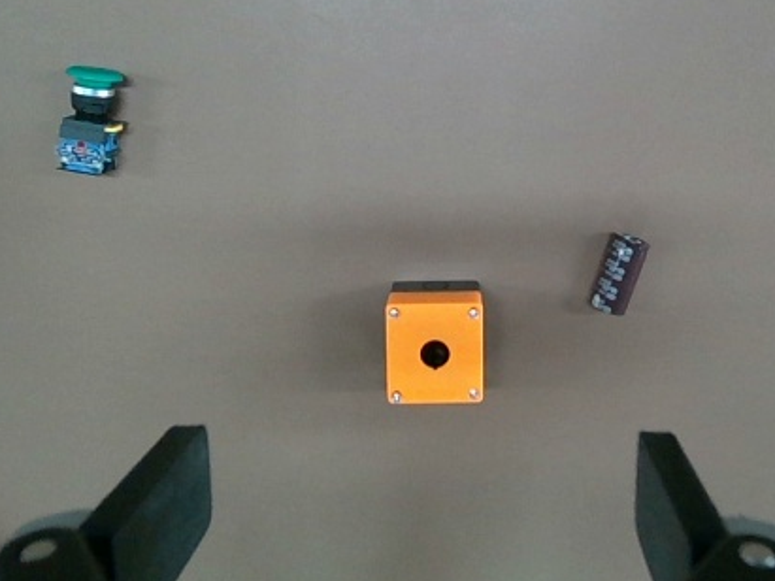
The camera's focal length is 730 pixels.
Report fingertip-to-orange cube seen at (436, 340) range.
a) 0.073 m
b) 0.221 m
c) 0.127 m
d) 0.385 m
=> d
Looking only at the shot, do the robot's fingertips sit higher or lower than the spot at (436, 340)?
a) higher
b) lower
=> b
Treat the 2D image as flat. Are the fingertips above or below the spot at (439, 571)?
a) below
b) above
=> b
